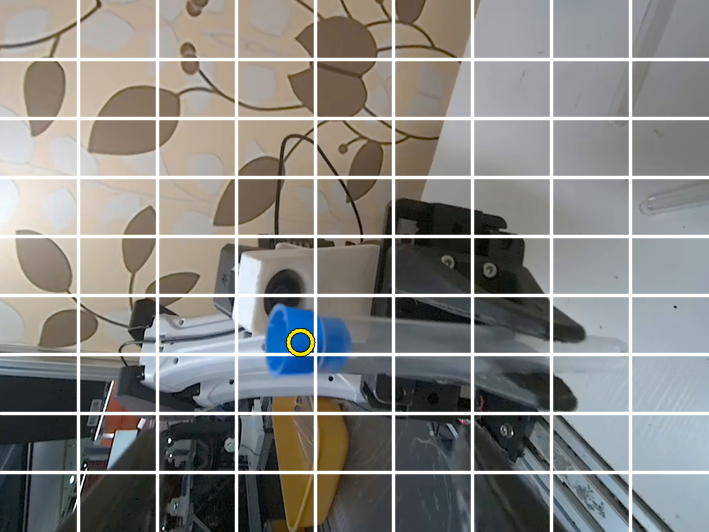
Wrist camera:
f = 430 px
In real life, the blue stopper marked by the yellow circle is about 0.9 inches long.
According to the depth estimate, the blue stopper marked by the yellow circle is 4.4 inches from the camera.
